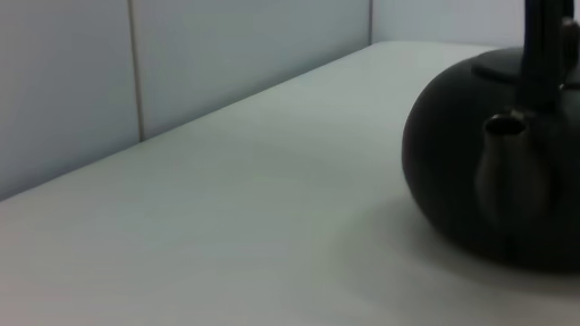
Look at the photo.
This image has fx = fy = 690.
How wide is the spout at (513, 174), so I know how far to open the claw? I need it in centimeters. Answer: Approx. 3.0 centimeters
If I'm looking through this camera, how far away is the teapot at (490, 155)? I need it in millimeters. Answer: Approx. 256 millimeters
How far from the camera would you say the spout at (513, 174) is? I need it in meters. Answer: Approx. 0.260 meters
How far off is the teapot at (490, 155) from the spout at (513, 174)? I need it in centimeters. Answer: Approx. 1.3 centimeters
